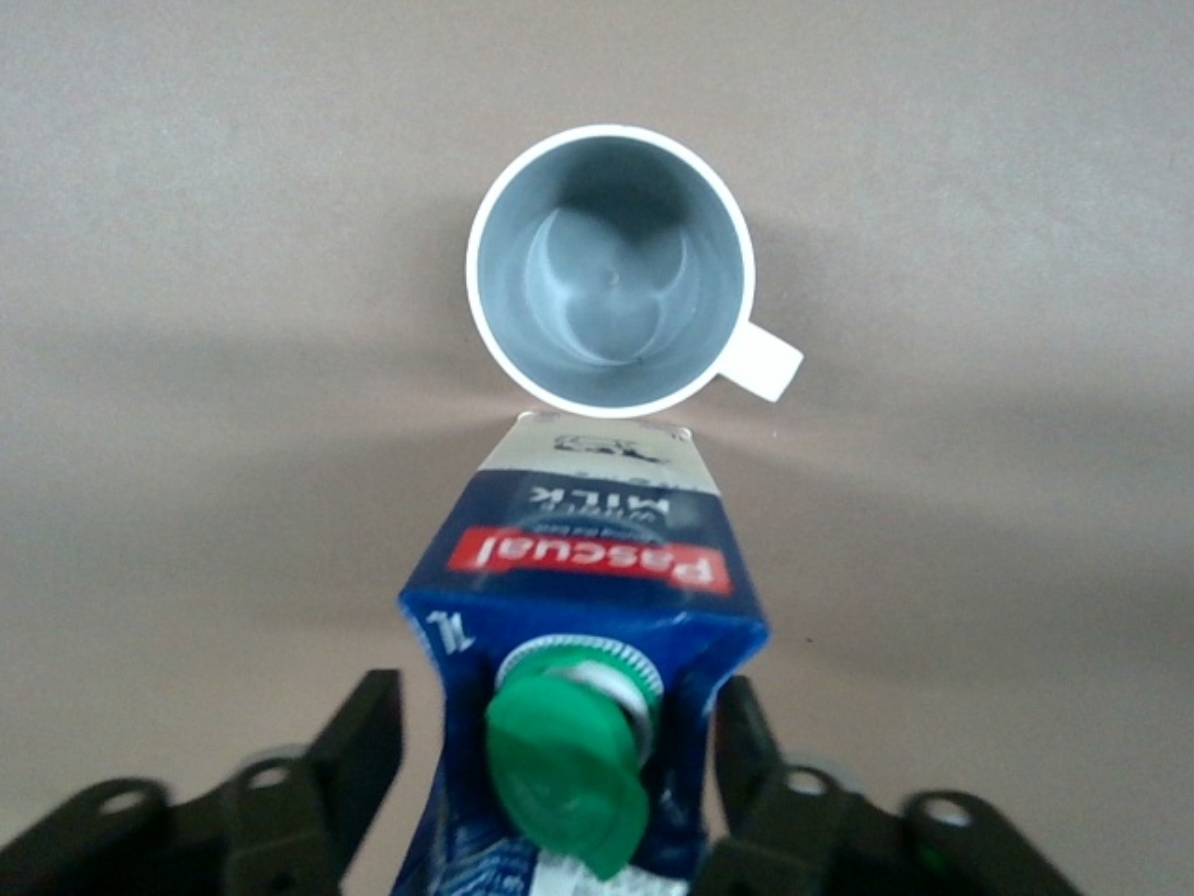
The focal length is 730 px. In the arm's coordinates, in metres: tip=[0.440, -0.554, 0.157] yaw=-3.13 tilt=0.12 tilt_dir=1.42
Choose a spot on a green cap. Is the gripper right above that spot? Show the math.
Green cap: pixel (569, 764)
Spot straight below the gripper: (557, 729)
Offset right in the picture ~ 0.005 m
Offset up in the picture ~ 0.016 m, ignoring height (the point only appears below the landing spot because of the viewpoint)
Picture right, in the arm's axes = (cos(yaw), sin(yaw)) = (cos(-3.13), sin(-3.13)) = (-1.000, -0.012)
Picture up, in the arm's axes = (-sin(yaw), cos(yaw)) = (0.012, -1.000)
Move = offset right * picture right + offset up * picture up = 0.005 * (-1.000, -0.012) + 0.016 * (0.012, -1.000) = (-0.005, -0.016) m
Goal = tip + move = (0.440, -0.554) + (-0.005, -0.016) = (0.435, -0.570) m
Length of the move = sqrt((-0.005)**2 + (-0.016)**2) = 0.017 m
Lined up (within 0.02 m)? 0.017 < 0.02, so yes
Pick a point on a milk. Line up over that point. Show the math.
Milk: pixel (577, 598)
Spot straight below the gripper: (557, 729)
Offset right in the picture ~ 0.006 m
Offset up in the picture ~ 0.041 m
Picture right, in the arm's axes = (cos(yaw), sin(yaw)) = (cos(-3.13), sin(-3.13)) = (-1.000, -0.012)
Picture up, in the arm's axes = (-sin(yaw), cos(yaw)) = (0.012, -1.000)
Move = offset right * picture right + offset up * picture up = 0.006 * (-1.000, -0.012) + 0.041 * (0.012, -1.000) = (-0.006, -0.041) m
Goal = tip + move = (0.440, -0.554) + (-0.006, -0.041) = (0.434, -0.595) m
Length of the move = sqrt((-0.006)**2 + (-0.041)**2) = 0.041 m
Lined up already (within 0.02 m)? 0.041 >= 0.02, so no
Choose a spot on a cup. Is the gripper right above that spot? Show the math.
Cup: pixel (612, 271)
Spot straight below the gripper: (557, 729)
Offset right in the picture ~ 0.013 m
Offset up in the picture ~ 0.107 m
Picture right, in the arm's axes = (cos(yaw), sin(yaw)) = (cos(-3.13), sin(-3.13)) = (-1.000, -0.012)
Picture up, in the arm's axes = (-sin(yaw), cos(yaw)) = (0.012, -1.000)
Move = offset right * picture right + offset up * picture up = 0.013 * (-1.000, -0.012) + 0.107 * (0.012, -1.000) = (-0.012, -0.107) m
Goal = tip + move = (0.440, -0.554) + (-0.012, -0.107) = (0.428, -0.661) m
Length of the move = sqrt((-0.012)**2 + (-0.107)**2) = 0.108 m
Lined up (within 0.02 m)? 0.108 >= 0.02, so no
